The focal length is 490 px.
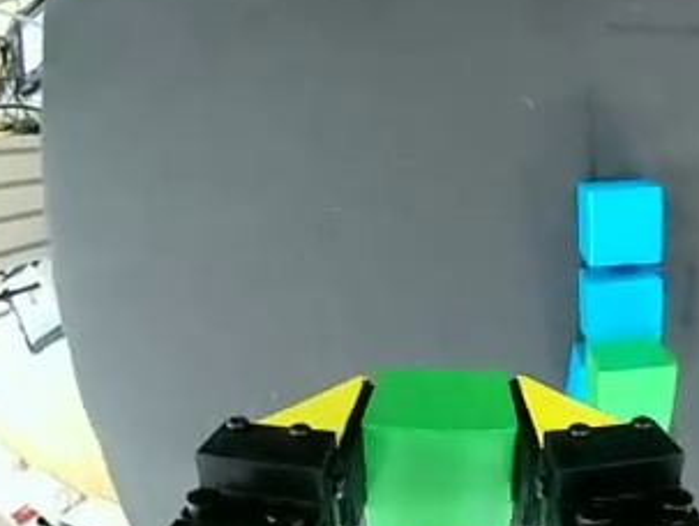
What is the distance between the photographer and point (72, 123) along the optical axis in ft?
0.872

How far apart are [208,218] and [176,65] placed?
82 millimetres

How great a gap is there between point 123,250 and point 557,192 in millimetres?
239

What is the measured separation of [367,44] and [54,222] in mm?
239

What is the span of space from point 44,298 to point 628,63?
1070 mm

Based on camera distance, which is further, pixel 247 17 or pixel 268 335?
pixel 268 335

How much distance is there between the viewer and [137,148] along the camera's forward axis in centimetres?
25.2

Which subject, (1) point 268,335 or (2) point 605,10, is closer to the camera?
(2) point 605,10

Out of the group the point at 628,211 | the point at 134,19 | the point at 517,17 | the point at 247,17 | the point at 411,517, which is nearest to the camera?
the point at 411,517

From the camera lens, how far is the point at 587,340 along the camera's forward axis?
0.175 metres

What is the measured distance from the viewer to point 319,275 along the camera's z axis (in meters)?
0.234

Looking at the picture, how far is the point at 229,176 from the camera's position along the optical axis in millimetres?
236

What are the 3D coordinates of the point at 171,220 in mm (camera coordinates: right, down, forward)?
(-98, -21, 254)

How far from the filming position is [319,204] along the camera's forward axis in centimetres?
22.5

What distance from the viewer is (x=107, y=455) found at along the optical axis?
33.2 cm

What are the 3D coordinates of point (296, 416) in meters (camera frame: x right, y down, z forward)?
(-0.011, 0.029, 0.090)

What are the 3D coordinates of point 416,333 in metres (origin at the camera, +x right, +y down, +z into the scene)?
(0.031, 0.033, 0.226)

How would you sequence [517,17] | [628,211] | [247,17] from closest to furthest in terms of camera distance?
[628,211], [517,17], [247,17]

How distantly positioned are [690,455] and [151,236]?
0.319 meters

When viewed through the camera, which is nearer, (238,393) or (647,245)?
(647,245)

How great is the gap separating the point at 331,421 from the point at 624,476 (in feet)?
0.170

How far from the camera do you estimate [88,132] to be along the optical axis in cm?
26.2

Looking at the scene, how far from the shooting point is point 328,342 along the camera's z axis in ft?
0.791
